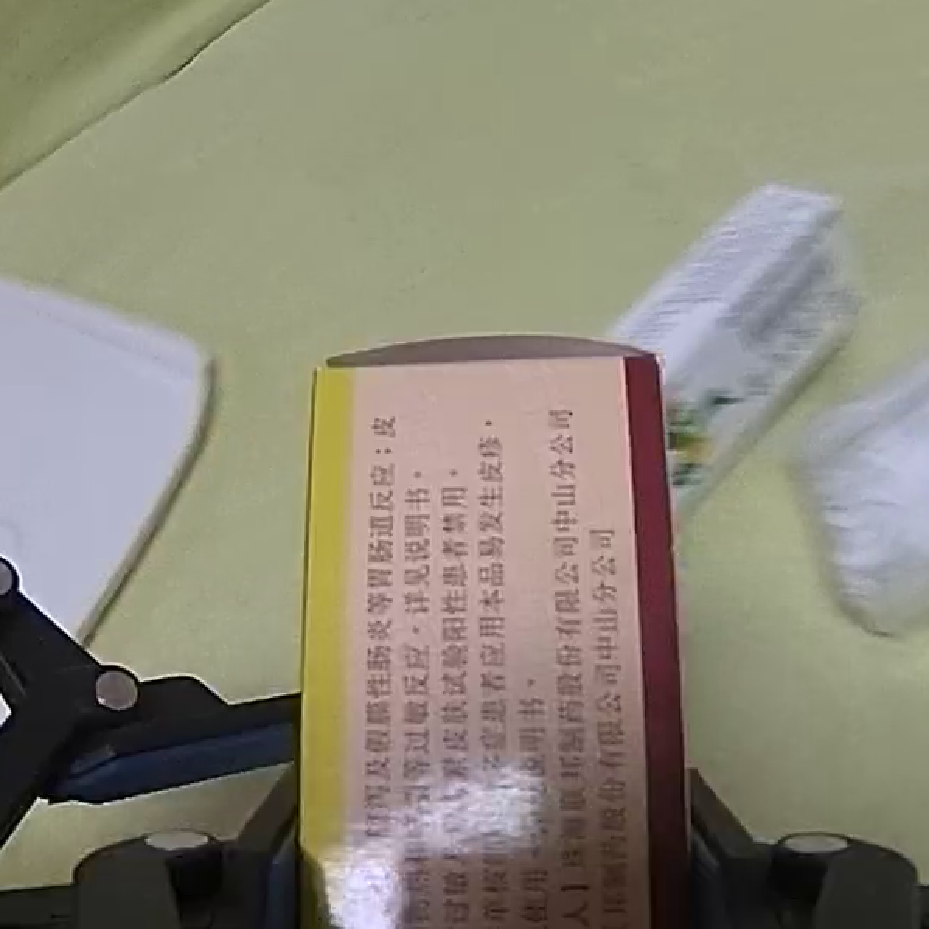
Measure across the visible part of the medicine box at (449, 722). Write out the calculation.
Actual size ≈ 3.7 cm
Edges: (302, 722), (681, 722)
Size in pixels = 681 − 302 = 379 px
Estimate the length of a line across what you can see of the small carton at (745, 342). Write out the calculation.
Actual size ≈ 5.1 cm
Edges: (667, 269), (799, 392)
Size in pixels = √((799 − 667)² + (392 − 269)²) = 180 px
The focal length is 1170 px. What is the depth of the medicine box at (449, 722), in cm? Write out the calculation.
Distance from the camera = focal length × actual size ÷ size in pixels = 1170 × 3.7 ÷ 379 = 11.4 cm
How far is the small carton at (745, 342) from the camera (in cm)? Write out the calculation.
Distance from the camera = focal length × actual size ÷ size in pixels = 1170 × 5.1 ÷ 180 = 33.1 cm
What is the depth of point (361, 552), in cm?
11.7
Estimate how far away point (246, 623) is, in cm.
34.4
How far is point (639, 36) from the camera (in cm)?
44.4
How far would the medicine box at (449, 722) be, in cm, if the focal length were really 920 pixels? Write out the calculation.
Distance from the camera = focal length × actual size ÷ size in pixels = 920 × 3.7 ÷ 379 = 9.0 cm
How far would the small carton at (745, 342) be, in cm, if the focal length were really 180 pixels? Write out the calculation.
Distance from the camera = focal length × actual size ÷ size in pixels = 180 × 5.1 ÷ 180 = 5.1 cm
